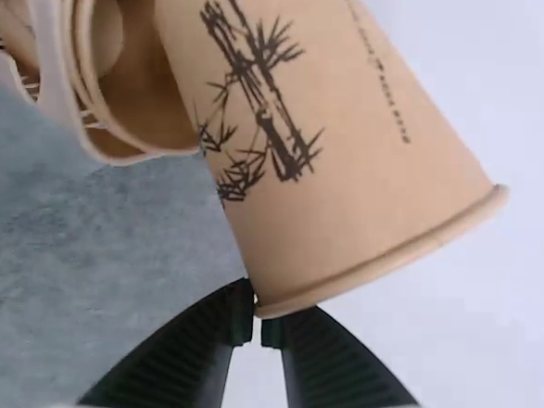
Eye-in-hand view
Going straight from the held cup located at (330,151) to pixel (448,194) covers 30 mm.
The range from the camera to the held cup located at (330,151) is 101 mm.
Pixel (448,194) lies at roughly 100 mm from the camera.
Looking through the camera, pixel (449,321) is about 454 mm away.
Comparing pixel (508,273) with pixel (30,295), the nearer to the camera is pixel (30,295).
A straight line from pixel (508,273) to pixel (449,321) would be 82 mm long.
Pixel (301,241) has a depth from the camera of 106 mm.
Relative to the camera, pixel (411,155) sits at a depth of 102 mm.
